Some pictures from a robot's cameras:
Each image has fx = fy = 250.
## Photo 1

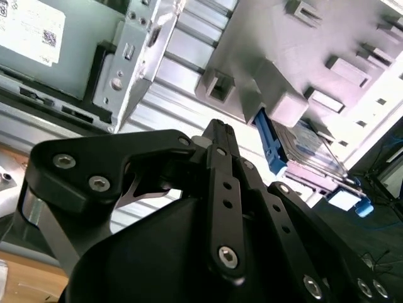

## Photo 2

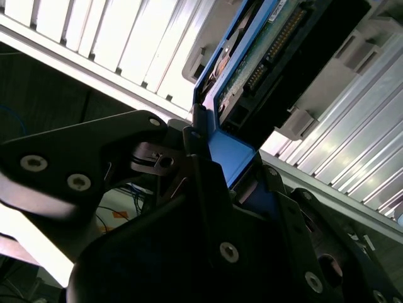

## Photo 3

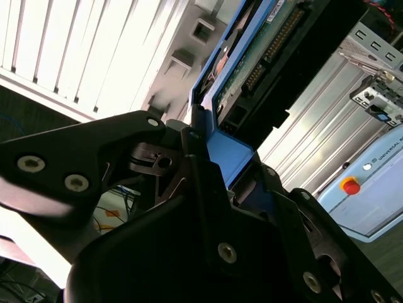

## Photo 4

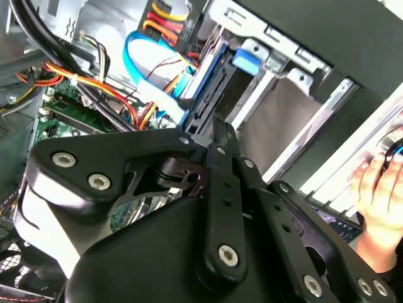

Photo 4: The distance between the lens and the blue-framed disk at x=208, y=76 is 16.9 centimetres.
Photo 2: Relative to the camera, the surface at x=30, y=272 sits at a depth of 187.8 centimetres.
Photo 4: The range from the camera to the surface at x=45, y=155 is 7.0 centimetres.
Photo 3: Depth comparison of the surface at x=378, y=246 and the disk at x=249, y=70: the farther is the surface at x=378, y=246.
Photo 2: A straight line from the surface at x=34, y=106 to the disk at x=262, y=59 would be 147.5 centimetres long.
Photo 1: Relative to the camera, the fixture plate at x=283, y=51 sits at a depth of 32.5 centimetres.
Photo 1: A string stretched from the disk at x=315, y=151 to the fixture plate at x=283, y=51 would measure 14.0 centimetres.
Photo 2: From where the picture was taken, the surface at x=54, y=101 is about 125.6 centimetres away.
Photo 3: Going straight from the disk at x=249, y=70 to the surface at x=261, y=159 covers 43.4 centimetres.
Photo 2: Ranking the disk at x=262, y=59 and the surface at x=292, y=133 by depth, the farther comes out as the surface at x=292, y=133.
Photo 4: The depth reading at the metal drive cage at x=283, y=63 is 15.5 centimetres.
